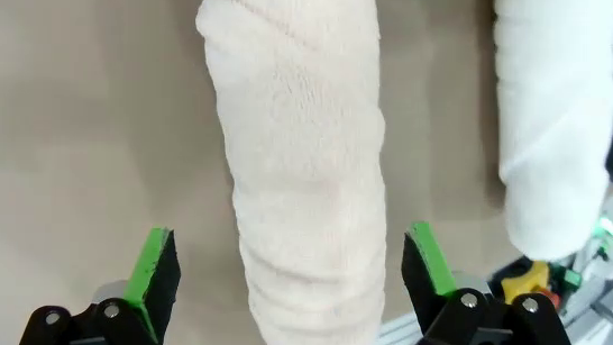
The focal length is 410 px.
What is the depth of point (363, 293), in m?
0.191
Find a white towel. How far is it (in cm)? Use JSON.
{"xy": [289, 28], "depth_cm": 14.5}
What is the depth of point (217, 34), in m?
0.148
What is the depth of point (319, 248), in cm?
17.2
